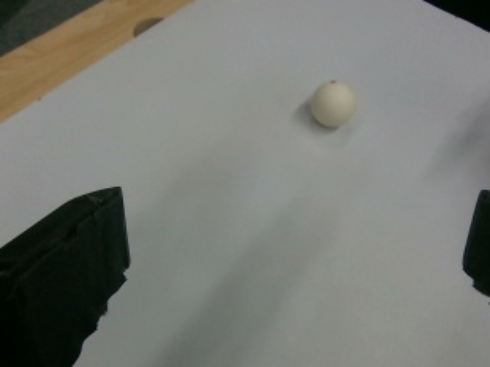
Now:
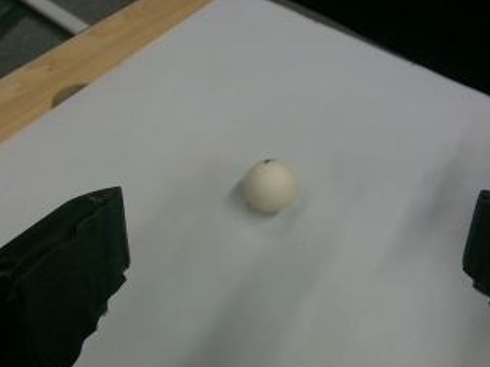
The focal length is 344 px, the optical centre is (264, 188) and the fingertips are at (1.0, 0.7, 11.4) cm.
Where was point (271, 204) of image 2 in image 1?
[333, 120]
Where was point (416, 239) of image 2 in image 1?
[450, 163]
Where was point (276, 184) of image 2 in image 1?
[339, 102]
